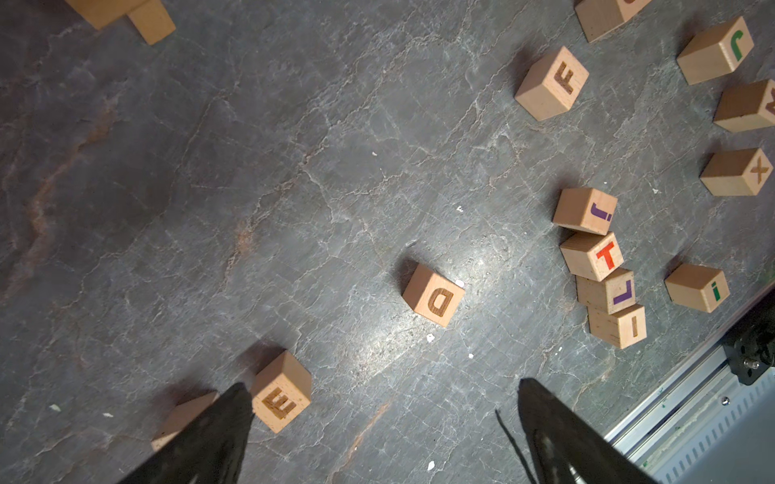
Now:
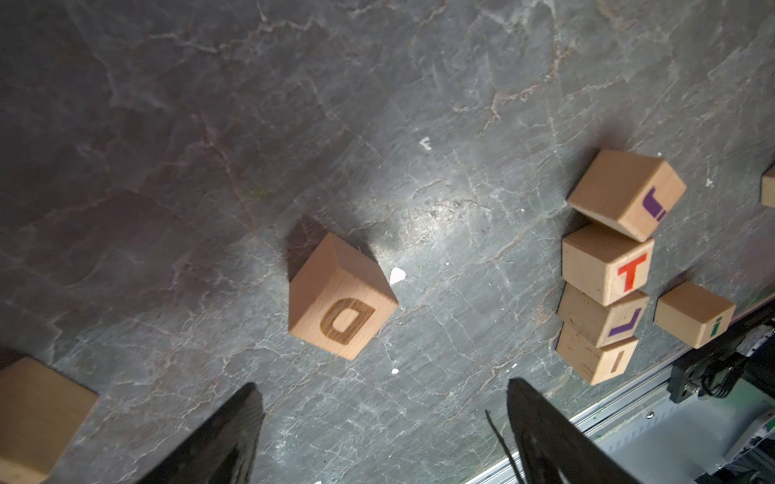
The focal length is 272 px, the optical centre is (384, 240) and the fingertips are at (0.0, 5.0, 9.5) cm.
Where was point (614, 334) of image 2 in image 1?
[618, 302]
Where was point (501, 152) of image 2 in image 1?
[501, 204]
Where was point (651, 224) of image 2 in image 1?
[604, 223]
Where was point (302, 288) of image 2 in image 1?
[411, 294]
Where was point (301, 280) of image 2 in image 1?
[409, 291]
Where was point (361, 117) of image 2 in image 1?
[427, 204]
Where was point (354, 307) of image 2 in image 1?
[443, 293]
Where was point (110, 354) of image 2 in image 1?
[318, 347]
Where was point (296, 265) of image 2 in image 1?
[404, 285]
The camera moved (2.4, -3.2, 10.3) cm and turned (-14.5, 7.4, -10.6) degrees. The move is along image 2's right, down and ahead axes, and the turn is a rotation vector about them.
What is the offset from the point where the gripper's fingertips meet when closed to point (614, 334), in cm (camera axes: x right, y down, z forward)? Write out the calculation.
Match in image 1: (618, 302)
Lens distortion: small
Without the rotation = (618, 302) rotated by (14.5, -7.4, 10.6) degrees = (548, 264)
Parallax in y = 264 − 334 = -70 px
Pixels from centre = 264 − 240 = 24 px
Depth = (focal length × move down − pixels from centre × move ahead) / parallax = (272 × (-3.2) − 24 × 10.3) / (-70) = (-870.4 − 247.2) / (-70) = -1117.6 / (-70) = 16.0 cm
Right of the camera ≈ 13.6 cm
Down from the camera ≈ 5.2 cm
Offset = (right, down, depth) − fingertips = (13.6, 5.2, 16.0) − (0.0, 5.0, 9.5) = (13.6, 0.2, 6.5) cm
Between the fingers? no
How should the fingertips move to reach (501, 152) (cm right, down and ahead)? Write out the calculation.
Match in image 1: (501, 204)
Lens distortion: small, but non-square pixels can throw off triangulation
Depth by eye ≈ 12.4 cm
Right of the camera ≈ 5.3 cm
Down from the camera ≈ -3.7 cm
Offset = (right, down, depth) − fingertips = (5.3, -3.7, 12.4) − (0.0, 5.0, 9.5) = (5.3, -8.7, 2.9) cm
Between the fingers? no
